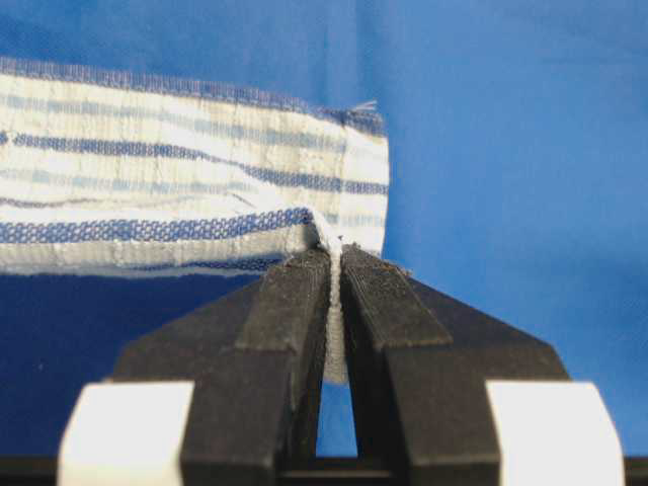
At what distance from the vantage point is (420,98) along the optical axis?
0.252 m

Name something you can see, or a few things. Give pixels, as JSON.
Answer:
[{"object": "striped towel", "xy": [183, 183]}]

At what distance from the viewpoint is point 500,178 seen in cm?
25.7

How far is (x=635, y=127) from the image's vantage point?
26.8 centimetres

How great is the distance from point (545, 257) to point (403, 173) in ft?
0.213

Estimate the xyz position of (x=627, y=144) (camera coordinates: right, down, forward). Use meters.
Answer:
(0.131, -0.039, 0.266)

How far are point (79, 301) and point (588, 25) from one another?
23.3 centimetres

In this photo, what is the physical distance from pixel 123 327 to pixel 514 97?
0.579 feet

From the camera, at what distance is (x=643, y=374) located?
24.1 cm

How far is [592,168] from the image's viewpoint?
0.864 feet

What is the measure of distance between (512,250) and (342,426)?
0.096 metres

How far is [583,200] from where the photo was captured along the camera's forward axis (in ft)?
0.853

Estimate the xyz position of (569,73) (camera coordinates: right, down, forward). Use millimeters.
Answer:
(107, -69, 267)

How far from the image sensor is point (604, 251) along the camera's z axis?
0.834 feet

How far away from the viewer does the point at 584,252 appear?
0.831ft
